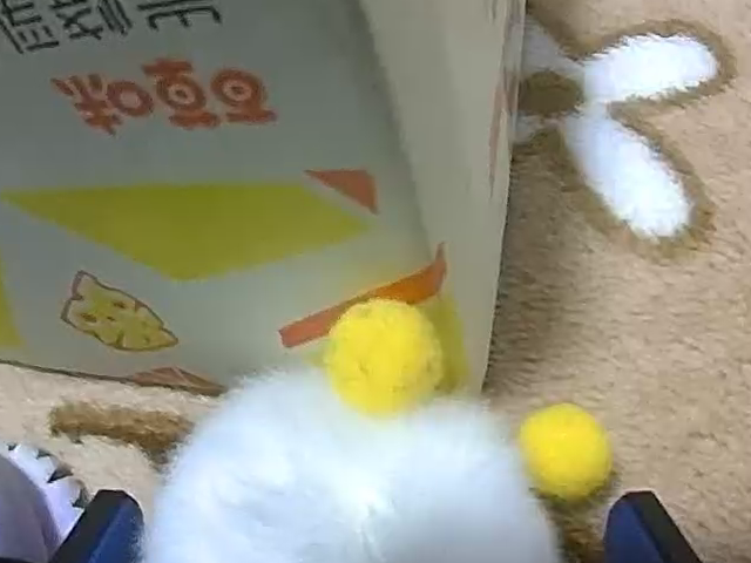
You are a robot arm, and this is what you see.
Reading the image from its top edge downward, does the yellow plush at pixel (381, 348) come before the small plush doll at pixel (350, 534)?

yes

Which way should a virtual pan shift the view, left or right, so that the cardboard box at pixel (167, 110) drifts toward the centre?

left

